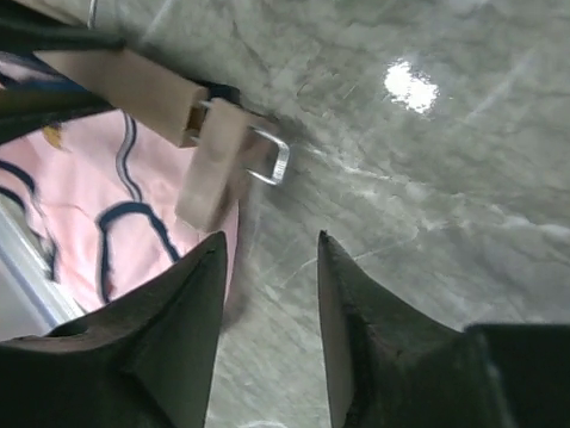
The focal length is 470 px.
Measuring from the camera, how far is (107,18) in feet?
0.837

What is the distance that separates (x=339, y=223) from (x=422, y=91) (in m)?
0.067

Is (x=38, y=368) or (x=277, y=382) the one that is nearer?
(x=38, y=368)

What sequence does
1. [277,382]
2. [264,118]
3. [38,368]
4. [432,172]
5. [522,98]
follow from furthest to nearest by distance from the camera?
[277,382]
[264,118]
[432,172]
[522,98]
[38,368]

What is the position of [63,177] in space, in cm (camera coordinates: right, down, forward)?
(-16.0, -2.7, 33.8)

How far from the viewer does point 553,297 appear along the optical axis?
156mm

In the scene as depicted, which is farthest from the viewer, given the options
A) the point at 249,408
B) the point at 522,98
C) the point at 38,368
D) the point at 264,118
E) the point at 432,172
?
the point at 249,408

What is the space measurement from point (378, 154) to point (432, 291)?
5.7 centimetres

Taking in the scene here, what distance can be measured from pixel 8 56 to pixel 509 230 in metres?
0.306

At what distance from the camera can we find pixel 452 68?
0.150 m

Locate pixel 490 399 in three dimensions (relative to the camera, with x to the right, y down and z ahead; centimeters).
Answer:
(1.4, 1.2, 3.2)

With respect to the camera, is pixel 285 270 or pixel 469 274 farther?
pixel 285 270

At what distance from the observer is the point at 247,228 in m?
0.240

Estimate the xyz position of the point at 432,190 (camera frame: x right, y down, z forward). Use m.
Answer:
(0.053, -0.009, 0.170)

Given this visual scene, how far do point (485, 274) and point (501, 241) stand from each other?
15 millimetres

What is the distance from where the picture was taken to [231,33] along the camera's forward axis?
0.203m

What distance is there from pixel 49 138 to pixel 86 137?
50 mm

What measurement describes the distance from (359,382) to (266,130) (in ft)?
0.459

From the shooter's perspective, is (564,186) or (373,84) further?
(373,84)

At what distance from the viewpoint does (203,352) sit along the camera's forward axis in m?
0.113

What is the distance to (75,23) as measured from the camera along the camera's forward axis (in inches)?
10.89

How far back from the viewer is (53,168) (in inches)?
13.56

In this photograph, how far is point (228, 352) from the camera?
0.946ft
